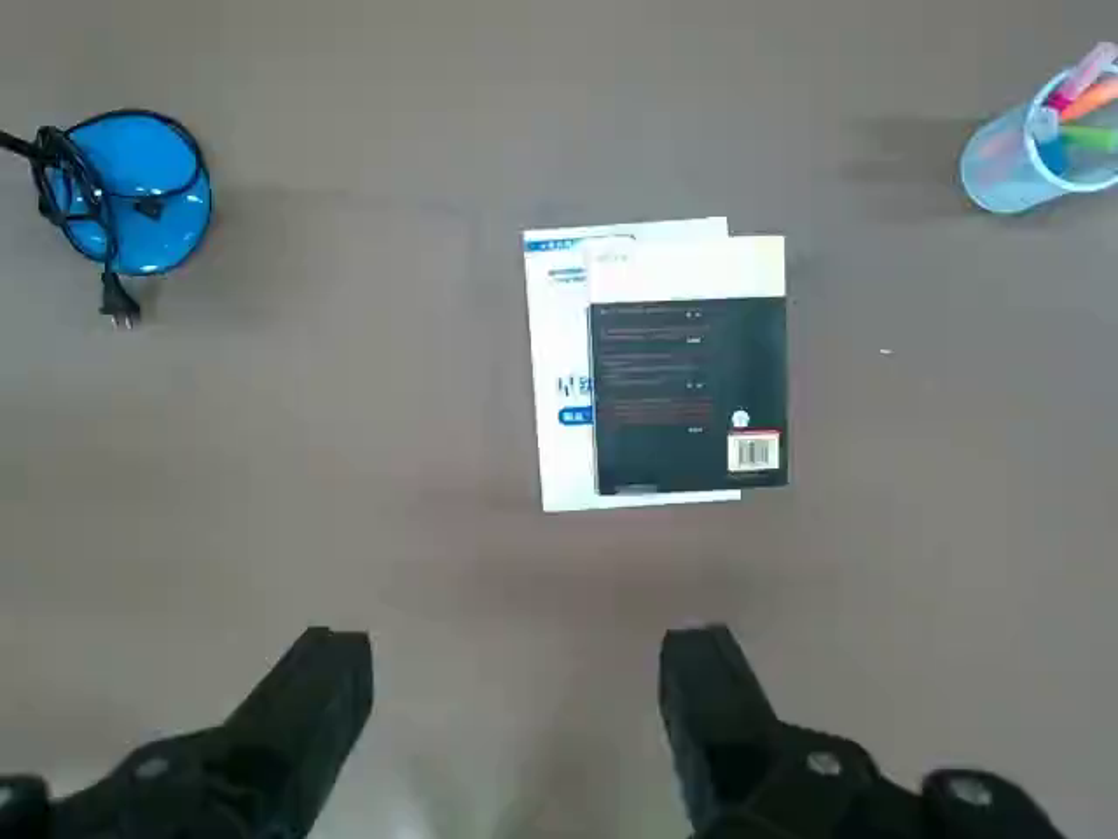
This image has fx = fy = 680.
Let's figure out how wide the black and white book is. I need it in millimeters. About 161 mm across.
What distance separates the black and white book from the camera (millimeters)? Roughly 561 mm.
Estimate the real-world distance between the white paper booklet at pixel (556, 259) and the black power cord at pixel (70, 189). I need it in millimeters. About 423 mm, straight-line.
